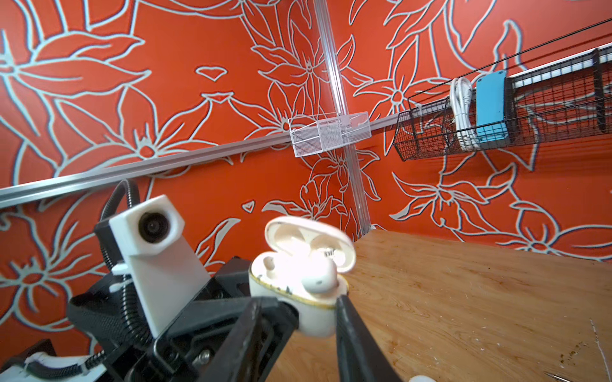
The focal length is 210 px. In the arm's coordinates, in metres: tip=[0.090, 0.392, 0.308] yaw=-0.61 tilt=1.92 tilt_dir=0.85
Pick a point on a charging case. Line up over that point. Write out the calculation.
Charging case: pixel (281, 274)
Going straight down, the gripper lands: below the picture
Gap right in the picture ≈ -0.006 m
Gap up in the picture ≈ 0.018 m
Picture right, in the arm's axes = (cos(yaw), sin(yaw)) = (cos(-0.61), sin(-0.61)) = (0.820, -0.573)
Picture up, in the arm's axes = (-sin(yaw), cos(yaw)) = (0.573, 0.820)
Move = gap right × picture right + gap up × picture up = -0.006 × (0.820, -0.573) + 0.018 × (0.573, 0.820) = (0.005, 0.018) m
Goal = tip + move = (0.090, 0.392) + (0.005, 0.018) = (0.095, 0.410) m
Distance to move = √(0.005² + 0.018²) = 0.019 m
Lined up before the move (within 0.02 m)? 0.019 < 0.02, so yes
